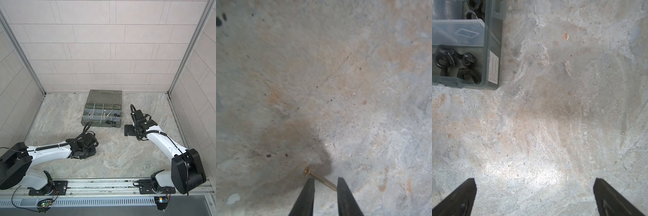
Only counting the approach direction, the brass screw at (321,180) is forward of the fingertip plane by 0.4 inches.
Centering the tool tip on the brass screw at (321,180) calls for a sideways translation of 0.1 inches to the left.
